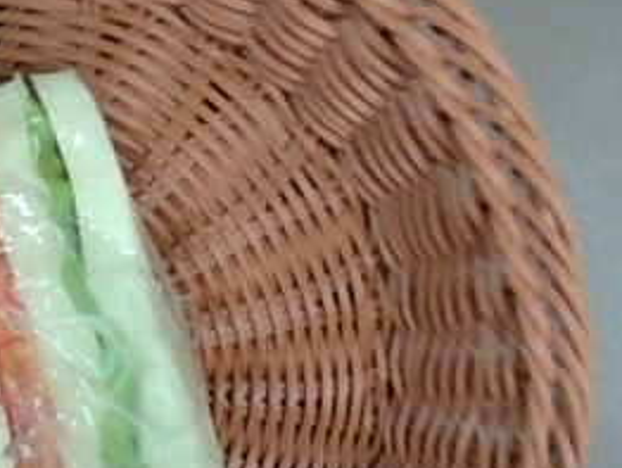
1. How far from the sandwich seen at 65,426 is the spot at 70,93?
~0.084 metres.
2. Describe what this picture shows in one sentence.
A plastic-wrapped sandwich on white bread with a green leafy filling sits in a brown woven basket on a grey surface.
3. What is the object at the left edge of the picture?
A wrapped sandwich
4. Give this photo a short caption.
Wrapped sandwich in a woven basket
